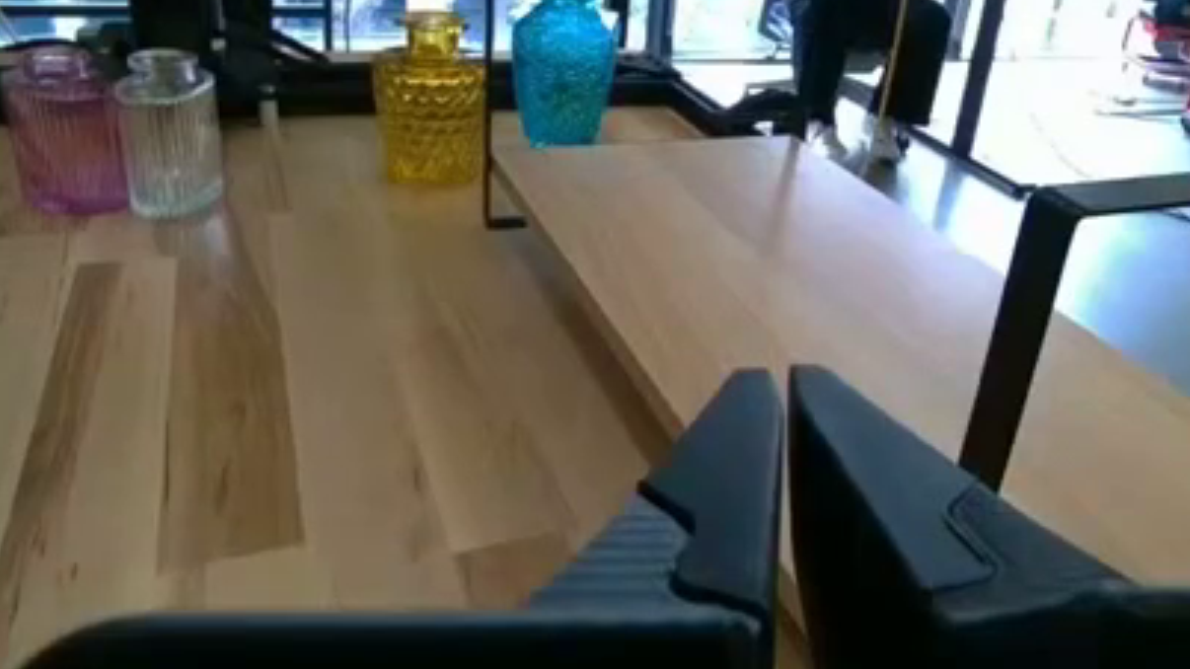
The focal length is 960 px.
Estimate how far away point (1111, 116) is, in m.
4.18
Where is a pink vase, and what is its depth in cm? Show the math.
Pixel: (57, 93)
Edge pixels: (51, 49), (75, 213)
Apparent size = √((75 − 51)² + (213 − 49)²) = 166 px
Physical size ≈ 8.7 cm
Distance = focal length × physical size ÷ apparent size = 960 × 8.7 ÷ 166 = 50.3 cm
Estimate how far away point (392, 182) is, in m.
0.61
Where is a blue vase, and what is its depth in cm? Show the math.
Pixel: (563, 39)
Edge pixels: (513, 54), (614, 54)
Apparent size = 614 − 513 = 101 px
Physical size ≈ 6.8 cm
Distance = focal length × physical size ÷ apparent size = 960 × 6.8 ÷ 101 = 64.6 cm
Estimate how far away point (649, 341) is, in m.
0.37
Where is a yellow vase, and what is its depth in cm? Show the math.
Pixel: (430, 84)
Edge pixels: (429, 13), (429, 185)
Apparent size = 185 − 13 = 172 px
Physical size ≈ 11.2 cm
Distance = focal length × physical size ÷ apparent size = 960 × 11.2 ÷ 172 = 62.5 cm
